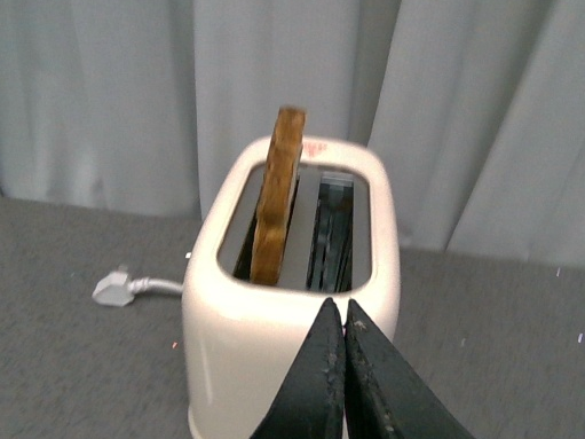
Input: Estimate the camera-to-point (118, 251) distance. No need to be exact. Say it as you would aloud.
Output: fifty-three centimetres
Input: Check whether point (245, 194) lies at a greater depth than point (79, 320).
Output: no
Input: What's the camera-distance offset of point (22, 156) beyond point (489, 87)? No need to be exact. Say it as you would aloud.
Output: twelve centimetres
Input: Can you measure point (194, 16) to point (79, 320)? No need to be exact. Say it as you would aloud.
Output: thirty-two centimetres
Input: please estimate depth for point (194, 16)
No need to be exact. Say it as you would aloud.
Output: forty-five centimetres
